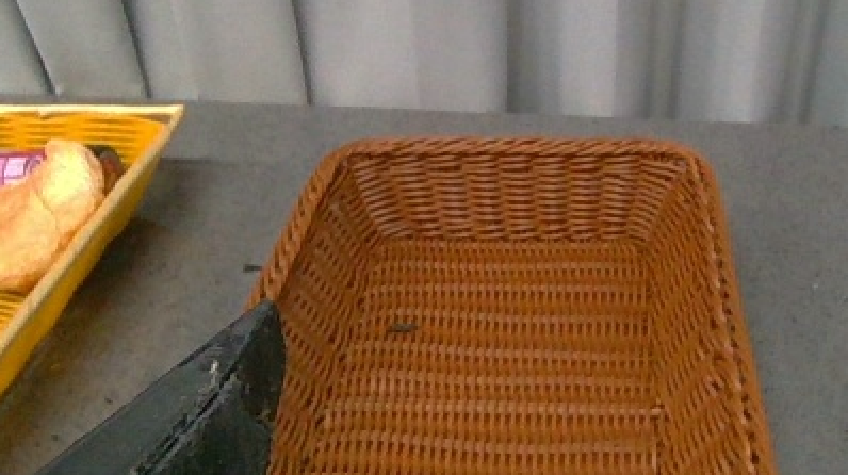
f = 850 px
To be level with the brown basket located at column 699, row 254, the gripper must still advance 29 centimeters.
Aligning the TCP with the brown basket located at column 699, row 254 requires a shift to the right.
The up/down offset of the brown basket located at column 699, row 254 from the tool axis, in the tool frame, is 22 centimeters down.
